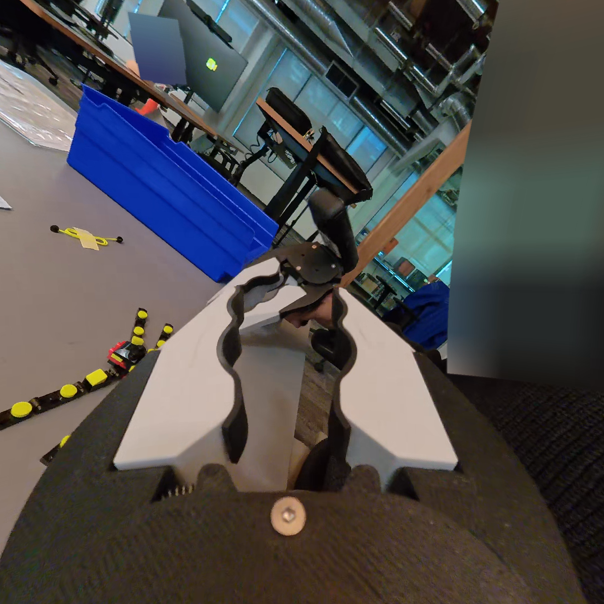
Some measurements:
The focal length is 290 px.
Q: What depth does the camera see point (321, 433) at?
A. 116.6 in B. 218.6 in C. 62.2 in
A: C
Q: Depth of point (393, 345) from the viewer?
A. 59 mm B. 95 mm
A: B
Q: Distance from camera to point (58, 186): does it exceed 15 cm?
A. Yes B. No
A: A
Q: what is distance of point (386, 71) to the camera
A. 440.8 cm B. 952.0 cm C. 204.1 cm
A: A
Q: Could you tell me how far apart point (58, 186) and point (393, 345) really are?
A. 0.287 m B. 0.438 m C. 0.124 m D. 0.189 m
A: B
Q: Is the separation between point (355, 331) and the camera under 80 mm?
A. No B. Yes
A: A
